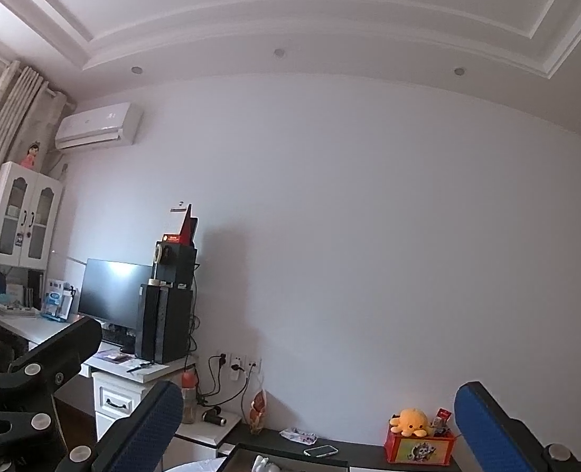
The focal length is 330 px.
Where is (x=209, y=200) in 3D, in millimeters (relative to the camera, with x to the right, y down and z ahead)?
(-474, -219, 1869)

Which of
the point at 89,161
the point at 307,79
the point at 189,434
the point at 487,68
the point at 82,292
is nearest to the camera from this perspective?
the point at 189,434

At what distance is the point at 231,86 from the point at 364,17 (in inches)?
39.10

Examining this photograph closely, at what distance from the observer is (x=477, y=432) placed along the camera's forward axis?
8.2 cm

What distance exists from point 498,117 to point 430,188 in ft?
2.60

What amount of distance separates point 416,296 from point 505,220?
0.71m

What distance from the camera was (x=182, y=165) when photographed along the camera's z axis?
1968mm

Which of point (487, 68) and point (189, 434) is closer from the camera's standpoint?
point (189, 434)

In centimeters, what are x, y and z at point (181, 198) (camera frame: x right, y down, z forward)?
(-65.8, -24.3, 190.7)

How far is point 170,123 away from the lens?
2.08m

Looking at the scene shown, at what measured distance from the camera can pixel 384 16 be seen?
56.24 inches

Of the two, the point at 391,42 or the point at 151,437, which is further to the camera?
the point at 391,42

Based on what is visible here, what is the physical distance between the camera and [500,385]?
1362 mm

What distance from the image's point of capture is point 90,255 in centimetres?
195.1

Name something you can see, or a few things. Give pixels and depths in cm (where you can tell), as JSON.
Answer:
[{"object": "phone", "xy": [321, 451]}, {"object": "red box", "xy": [414, 443], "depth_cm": 119.8}, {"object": "low dark cabinet", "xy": [375, 457], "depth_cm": 124.7}]

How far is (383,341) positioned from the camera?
5.023 ft

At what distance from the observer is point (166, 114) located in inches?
82.97

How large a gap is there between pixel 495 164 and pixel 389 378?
1405 mm
